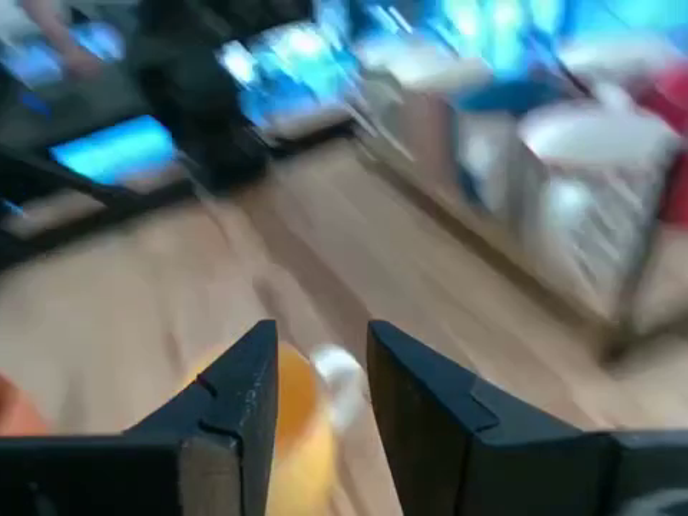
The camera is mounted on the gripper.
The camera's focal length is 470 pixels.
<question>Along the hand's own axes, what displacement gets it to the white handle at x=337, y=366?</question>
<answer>23 millimeters to the right, 111 millimeters down and 156 millimeters forward</answer>
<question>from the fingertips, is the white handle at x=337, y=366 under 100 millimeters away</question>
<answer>no</answer>
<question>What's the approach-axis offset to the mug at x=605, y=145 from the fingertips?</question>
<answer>194 millimeters</answer>
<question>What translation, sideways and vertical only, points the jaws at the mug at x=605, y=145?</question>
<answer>187 millimeters to the right and 21 millimeters up</answer>
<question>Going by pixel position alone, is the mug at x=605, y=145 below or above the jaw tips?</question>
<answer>above</answer>
